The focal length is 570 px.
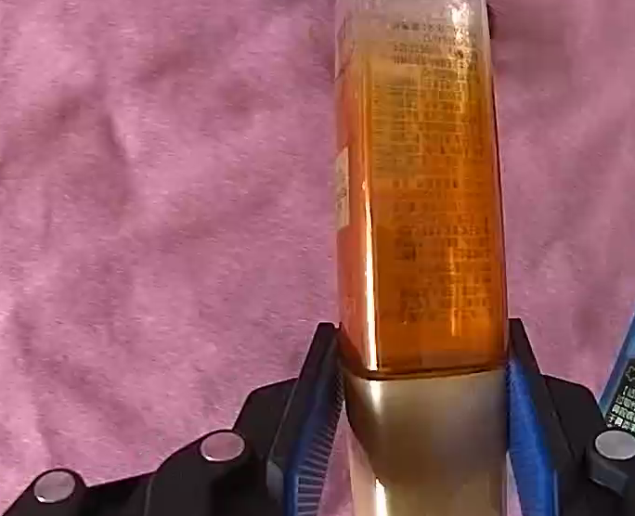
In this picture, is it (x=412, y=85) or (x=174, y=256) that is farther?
(x=174, y=256)

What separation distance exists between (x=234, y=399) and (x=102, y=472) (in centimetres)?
6.8

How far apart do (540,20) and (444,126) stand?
213 mm

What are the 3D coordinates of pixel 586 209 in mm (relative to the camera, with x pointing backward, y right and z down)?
(-269, 137, -24)

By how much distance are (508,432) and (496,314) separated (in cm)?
2.6

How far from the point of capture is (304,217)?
23.5 centimetres

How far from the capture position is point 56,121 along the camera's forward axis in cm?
21.2

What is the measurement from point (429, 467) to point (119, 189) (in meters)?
0.17

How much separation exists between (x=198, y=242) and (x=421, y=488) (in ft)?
0.49

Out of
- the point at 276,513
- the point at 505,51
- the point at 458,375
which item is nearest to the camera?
the point at 276,513

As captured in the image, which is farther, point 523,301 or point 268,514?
point 523,301

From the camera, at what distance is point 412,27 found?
3.78 inches

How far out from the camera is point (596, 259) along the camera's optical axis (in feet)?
0.90

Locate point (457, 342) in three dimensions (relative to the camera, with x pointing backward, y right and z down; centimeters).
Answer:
(-9.7, 2.4, 1.5)

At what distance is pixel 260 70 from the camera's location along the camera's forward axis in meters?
0.23

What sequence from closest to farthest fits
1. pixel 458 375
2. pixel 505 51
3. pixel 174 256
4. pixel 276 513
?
pixel 276 513 < pixel 458 375 < pixel 174 256 < pixel 505 51

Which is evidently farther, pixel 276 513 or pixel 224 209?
pixel 224 209

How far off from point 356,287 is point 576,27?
25.1 centimetres

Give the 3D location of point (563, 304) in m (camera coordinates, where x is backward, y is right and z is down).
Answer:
(-0.268, 0.122, 0.025)

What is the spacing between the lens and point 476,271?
0.319 feet

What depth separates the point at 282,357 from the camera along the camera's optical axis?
234mm

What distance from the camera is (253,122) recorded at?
23.0cm

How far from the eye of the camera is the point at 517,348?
0.10 metres
